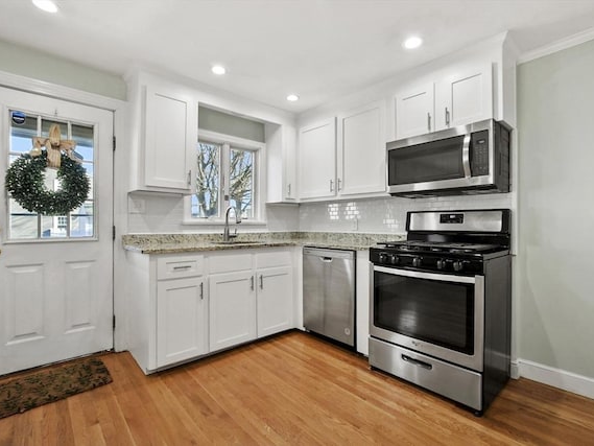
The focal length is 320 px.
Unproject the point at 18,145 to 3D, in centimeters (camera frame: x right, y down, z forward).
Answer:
(-209, -58, 241)

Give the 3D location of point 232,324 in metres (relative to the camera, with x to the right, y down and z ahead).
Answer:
(-0.57, 0.89, 2.80)

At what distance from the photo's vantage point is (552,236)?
2.27m

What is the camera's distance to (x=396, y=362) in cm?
230

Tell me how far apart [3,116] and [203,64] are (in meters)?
1.50

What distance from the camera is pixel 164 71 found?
9.02ft

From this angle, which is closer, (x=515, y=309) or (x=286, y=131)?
(x=515, y=309)

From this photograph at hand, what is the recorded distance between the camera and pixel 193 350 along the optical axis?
2554 millimetres

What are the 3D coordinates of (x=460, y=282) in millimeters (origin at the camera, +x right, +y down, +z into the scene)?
(1022, 371, 1978)

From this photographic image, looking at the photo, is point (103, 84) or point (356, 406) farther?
point (103, 84)

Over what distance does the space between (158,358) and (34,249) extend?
1.27 meters

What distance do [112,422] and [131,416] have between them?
10cm

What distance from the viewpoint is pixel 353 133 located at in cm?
313

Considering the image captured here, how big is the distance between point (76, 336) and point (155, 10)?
99.5 inches

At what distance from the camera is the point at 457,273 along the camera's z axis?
1.99 meters

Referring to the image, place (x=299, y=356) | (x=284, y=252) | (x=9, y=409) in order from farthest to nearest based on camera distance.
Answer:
1. (x=284, y=252)
2. (x=299, y=356)
3. (x=9, y=409)

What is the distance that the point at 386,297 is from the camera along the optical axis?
94.8 inches

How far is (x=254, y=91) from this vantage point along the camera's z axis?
3193 millimetres

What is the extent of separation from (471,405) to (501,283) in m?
0.82

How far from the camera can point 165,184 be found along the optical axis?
2.78 metres

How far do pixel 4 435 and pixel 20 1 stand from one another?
8.06 ft

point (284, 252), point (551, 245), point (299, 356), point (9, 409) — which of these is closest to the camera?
point (9, 409)
